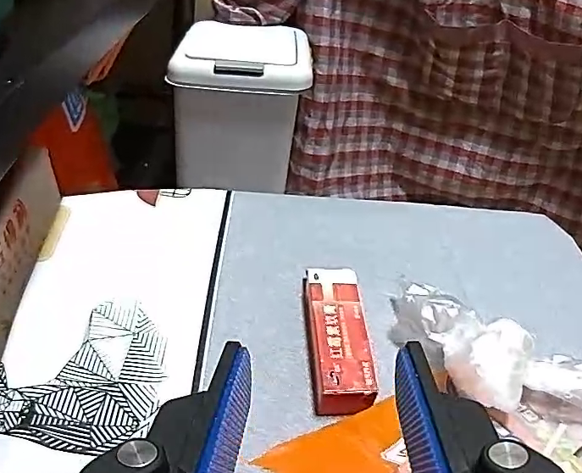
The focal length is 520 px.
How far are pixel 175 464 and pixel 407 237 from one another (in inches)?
15.44

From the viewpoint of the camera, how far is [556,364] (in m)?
0.307

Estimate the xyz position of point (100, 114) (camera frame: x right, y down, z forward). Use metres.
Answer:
(-0.300, -0.188, 0.762)

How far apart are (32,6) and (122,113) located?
20.06 inches

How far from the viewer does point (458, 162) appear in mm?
958

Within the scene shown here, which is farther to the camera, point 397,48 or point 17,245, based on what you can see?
point 397,48

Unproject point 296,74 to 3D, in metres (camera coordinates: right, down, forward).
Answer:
(0.005, -0.210, 0.652)

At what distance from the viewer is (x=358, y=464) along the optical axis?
0.720 ft

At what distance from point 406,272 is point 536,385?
153 millimetres

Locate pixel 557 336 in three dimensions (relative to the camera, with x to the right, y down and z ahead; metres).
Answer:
(0.211, 0.081, 0.373)

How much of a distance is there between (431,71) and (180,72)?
18.35 inches

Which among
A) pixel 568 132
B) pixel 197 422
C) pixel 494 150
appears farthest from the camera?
pixel 494 150

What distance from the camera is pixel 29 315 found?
32.5 cm

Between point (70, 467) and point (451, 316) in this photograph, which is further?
point (451, 316)

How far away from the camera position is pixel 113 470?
77 millimetres

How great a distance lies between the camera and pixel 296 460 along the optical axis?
0.227m

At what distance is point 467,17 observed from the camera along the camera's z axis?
0.792 meters

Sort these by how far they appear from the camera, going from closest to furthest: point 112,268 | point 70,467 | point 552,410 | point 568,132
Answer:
point 70,467 → point 552,410 → point 112,268 → point 568,132

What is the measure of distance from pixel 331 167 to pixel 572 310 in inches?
23.88

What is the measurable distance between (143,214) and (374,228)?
0.201 m

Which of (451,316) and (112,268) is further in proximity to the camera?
(112,268)

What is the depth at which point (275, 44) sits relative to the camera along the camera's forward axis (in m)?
0.719

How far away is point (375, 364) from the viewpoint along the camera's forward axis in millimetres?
338
